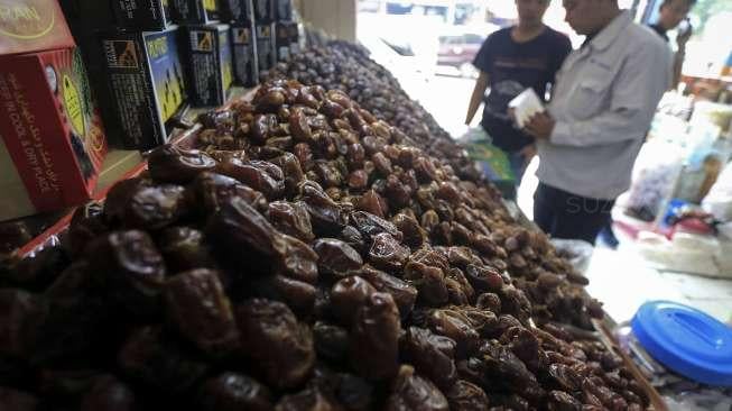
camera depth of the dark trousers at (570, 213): 195 cm.
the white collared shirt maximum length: 64 cm.
